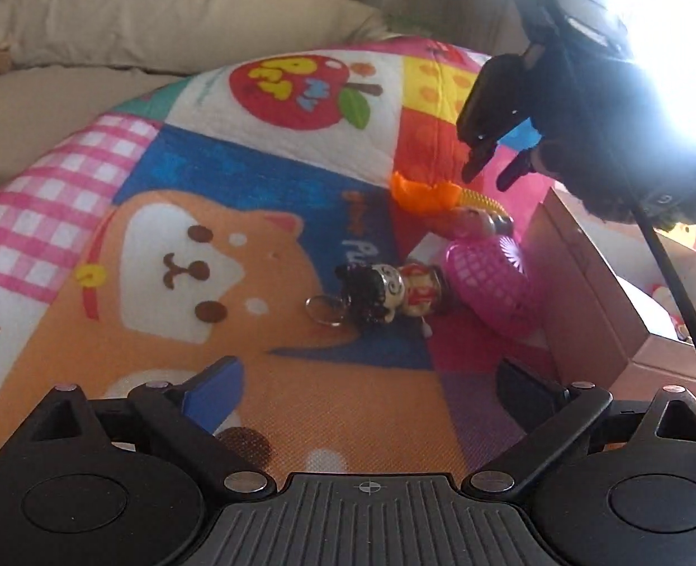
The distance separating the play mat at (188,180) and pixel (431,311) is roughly 19 centimeters.
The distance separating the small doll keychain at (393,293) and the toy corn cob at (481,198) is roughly 16 centimeters.
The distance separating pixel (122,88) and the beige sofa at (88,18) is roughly 35 centimeters.
